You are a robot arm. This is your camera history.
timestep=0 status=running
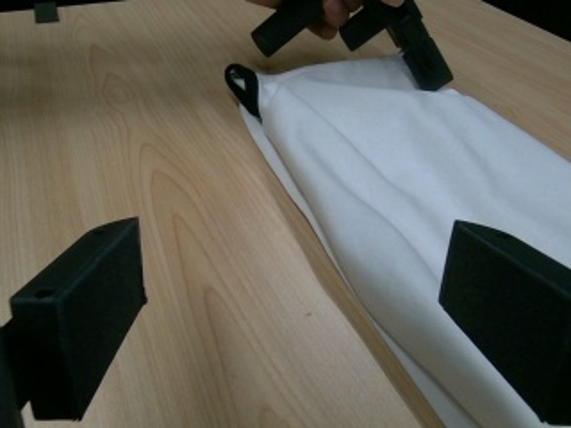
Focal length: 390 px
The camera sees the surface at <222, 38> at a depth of 367 millimetres.
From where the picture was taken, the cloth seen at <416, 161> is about 245 millimetres away.
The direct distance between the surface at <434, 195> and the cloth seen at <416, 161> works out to 28 millimetres.
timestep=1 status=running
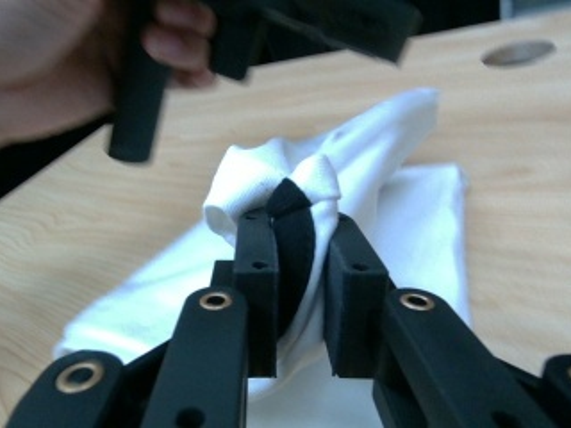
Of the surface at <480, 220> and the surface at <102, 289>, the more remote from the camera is the surface at <102, 289>.
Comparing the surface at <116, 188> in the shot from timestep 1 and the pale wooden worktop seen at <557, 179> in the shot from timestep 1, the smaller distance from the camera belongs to the pale wooden worktop seen at <557, 179> in the shot from timestep 1.
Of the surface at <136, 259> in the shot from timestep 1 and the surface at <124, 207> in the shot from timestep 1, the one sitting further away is the surface at <124, 207> in the shot from timestep 1.
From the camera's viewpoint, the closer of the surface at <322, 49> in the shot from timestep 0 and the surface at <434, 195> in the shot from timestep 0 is the surface at <434, 195> in the shot from timestep 0.
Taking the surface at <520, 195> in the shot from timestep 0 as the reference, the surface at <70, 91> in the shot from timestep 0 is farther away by 50 millimetres.
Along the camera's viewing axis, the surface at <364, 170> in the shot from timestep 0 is 221 millimetres out.
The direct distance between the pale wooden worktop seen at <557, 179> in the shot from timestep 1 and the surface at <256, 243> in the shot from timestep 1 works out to 192 millimetres.
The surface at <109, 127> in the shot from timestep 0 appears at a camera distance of 256 millimetres.
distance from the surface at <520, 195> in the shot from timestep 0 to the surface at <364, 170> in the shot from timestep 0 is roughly 91 millimetres
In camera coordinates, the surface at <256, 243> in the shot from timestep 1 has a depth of 85 millimetres.
